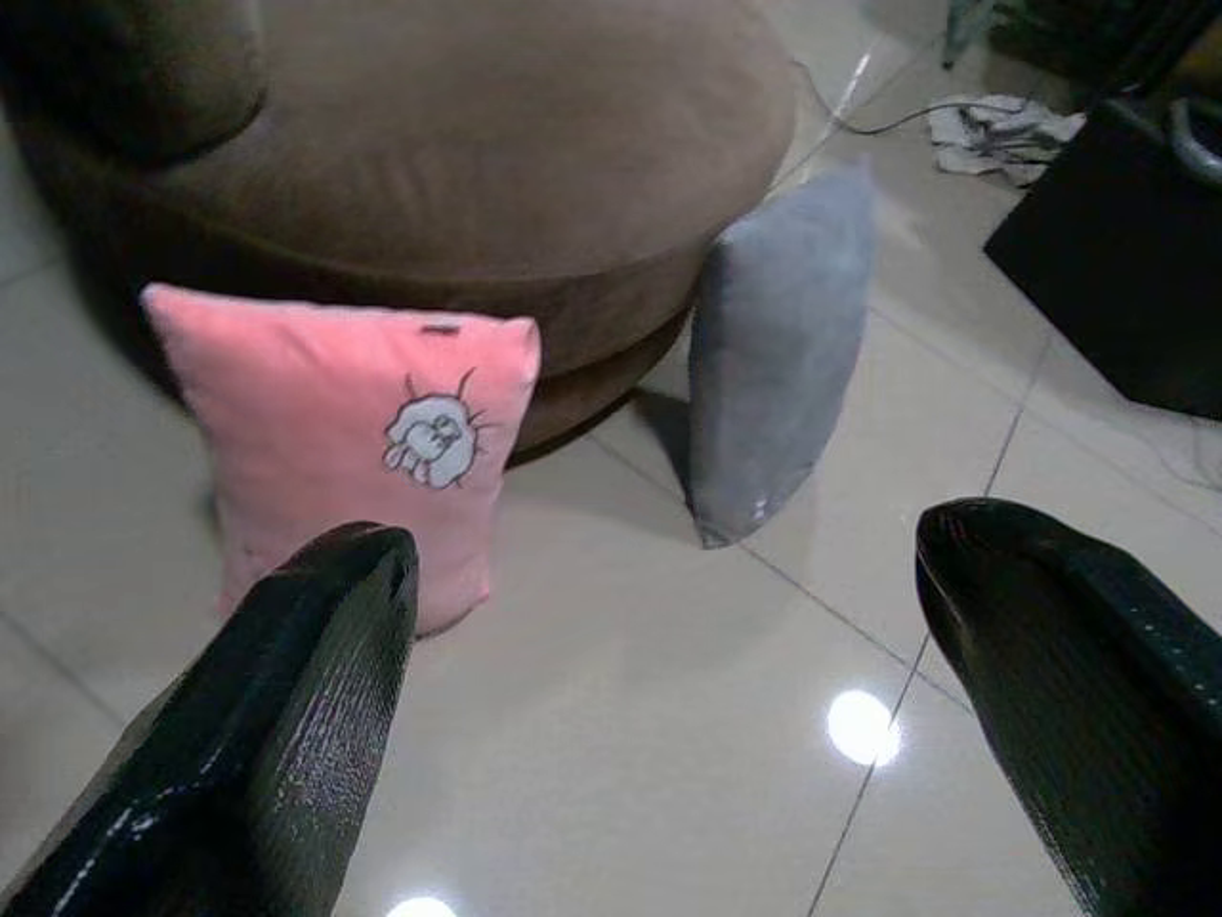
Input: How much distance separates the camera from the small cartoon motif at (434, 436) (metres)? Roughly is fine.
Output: 0.57 m or so.
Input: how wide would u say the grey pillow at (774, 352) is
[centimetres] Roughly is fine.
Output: Around 17 cm, I'd say.
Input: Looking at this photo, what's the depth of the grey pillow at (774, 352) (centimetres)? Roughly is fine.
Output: It's about 76 cm away.
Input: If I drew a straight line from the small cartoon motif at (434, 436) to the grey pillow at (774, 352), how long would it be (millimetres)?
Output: Roughly 355 mm.
